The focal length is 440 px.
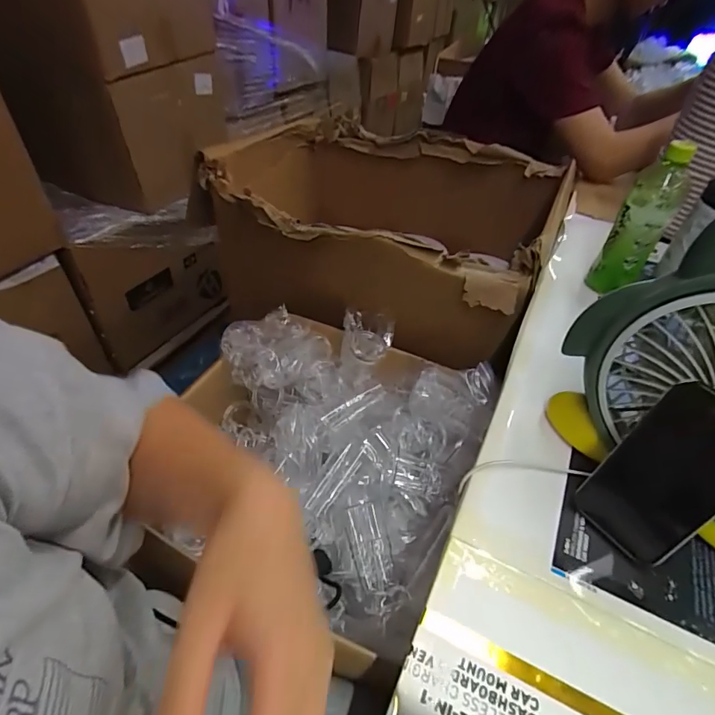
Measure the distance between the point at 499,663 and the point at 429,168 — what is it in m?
0.937

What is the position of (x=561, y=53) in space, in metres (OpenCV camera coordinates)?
(0.407, -0.607, 0.874)

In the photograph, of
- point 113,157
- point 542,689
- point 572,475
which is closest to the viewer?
point 542,689

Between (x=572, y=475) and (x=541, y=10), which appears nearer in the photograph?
(x=572, y=475)

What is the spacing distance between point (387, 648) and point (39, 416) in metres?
0.433

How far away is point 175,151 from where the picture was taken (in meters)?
1.314

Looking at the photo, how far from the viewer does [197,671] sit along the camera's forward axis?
16.9 centimetres

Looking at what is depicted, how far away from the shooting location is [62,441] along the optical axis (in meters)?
0.229

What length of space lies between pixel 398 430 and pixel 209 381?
30.2 cm

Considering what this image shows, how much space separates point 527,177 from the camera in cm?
89.0

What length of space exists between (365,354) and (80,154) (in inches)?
40.55

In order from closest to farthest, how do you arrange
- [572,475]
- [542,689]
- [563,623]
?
[542,689]
[563,623]
[572,475]

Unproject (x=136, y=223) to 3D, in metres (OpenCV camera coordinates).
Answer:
(-0.596, -0.362, 1.185)

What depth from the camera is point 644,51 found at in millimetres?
1619

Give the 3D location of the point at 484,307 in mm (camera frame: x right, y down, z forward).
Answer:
(187, -73, 649)

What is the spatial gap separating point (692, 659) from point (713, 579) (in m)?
0.074

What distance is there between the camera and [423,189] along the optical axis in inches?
41.27

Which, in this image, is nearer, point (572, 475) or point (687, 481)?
point (687, 481)

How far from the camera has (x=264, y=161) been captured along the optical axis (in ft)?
3.040

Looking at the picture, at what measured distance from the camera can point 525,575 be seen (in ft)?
1.174

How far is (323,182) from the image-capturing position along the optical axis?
3.743 feet

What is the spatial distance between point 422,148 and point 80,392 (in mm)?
936

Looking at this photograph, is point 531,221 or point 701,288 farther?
point 531,221
